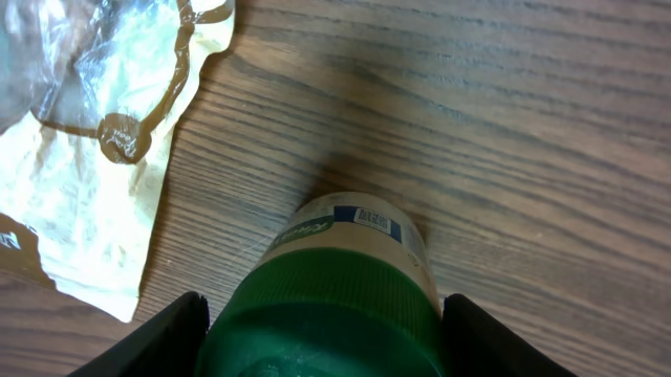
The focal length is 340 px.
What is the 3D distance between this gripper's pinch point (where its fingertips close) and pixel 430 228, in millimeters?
73

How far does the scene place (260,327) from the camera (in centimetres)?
7.1

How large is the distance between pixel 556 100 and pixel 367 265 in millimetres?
106

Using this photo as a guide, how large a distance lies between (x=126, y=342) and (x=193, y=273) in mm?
116

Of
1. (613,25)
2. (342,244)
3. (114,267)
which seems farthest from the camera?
(114,267)

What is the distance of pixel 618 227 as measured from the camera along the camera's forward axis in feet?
0.459

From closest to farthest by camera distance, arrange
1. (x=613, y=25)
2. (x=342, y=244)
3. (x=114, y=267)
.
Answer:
(x=342, y=244) → (x=613, y=25) → (x=114, y=267)

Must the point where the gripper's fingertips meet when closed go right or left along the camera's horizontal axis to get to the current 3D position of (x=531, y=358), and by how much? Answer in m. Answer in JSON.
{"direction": "right", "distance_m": 0.035}

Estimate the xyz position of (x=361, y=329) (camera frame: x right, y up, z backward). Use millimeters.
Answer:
(6, -29, -69)

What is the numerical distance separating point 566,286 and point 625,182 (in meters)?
0.050

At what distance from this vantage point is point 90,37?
0.127 metres

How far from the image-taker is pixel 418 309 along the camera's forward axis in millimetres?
81

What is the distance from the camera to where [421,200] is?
0.488ft

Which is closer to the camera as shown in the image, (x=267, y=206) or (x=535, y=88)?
(x=535, y=88)

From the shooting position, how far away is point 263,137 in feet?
0.497

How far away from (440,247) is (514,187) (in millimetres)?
40

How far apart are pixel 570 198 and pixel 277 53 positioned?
13.6 cm

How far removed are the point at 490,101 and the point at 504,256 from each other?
68mm

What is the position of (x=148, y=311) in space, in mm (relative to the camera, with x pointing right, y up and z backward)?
(-102, -69, -187)

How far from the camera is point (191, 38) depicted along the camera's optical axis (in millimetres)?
131

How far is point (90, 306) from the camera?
192mm

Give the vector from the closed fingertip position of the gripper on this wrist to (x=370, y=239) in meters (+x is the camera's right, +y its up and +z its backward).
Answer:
(0.011, 0.019, -0.005)

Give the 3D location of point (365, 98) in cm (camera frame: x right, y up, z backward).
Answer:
(1.4, 3.7, -14.1)

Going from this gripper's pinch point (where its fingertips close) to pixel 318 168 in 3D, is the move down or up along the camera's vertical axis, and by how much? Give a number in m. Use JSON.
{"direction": "up", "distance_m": 0.043}

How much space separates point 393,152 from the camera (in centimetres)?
14.5

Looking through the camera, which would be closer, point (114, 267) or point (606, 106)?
point (606, 106)
